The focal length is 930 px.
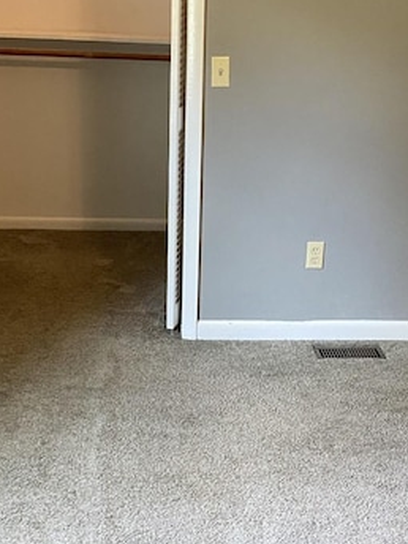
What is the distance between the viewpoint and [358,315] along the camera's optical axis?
3984 mm

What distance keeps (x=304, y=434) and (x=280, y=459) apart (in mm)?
201

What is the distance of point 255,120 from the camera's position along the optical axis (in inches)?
146

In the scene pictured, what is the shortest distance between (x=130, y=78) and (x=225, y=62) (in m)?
1.77

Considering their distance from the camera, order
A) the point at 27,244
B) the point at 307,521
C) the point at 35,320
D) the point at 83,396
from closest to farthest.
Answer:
1. the point at 307,521
2. the point at 83,396
3. the point at 35,320
4. the point at 27,244

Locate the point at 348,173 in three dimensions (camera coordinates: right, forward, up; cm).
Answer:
(59, 380, 40)

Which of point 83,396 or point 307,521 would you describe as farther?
point 83,396

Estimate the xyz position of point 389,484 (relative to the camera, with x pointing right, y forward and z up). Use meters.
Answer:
(0.58, 2.87, -0.66)

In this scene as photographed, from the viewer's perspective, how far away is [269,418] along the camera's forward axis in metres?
3.28

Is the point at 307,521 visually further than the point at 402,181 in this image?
No

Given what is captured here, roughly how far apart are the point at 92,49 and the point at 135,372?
2309 millimetres

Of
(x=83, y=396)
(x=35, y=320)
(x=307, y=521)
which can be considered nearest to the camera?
(x=307, y=521)

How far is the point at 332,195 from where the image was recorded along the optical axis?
150 inches

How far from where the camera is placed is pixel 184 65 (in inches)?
144

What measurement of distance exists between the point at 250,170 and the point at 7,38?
2.09 m

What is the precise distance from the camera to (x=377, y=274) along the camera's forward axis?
3.93 meters

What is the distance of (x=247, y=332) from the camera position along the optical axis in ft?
13.0

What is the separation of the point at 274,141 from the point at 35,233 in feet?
7.03

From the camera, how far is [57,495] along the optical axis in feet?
9.11

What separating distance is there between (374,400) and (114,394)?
0.96 meters

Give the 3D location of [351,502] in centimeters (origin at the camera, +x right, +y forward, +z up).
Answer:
(45, 277, -69)

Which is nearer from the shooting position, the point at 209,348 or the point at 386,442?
the point at 386,442

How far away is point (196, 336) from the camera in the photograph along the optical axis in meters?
3.95
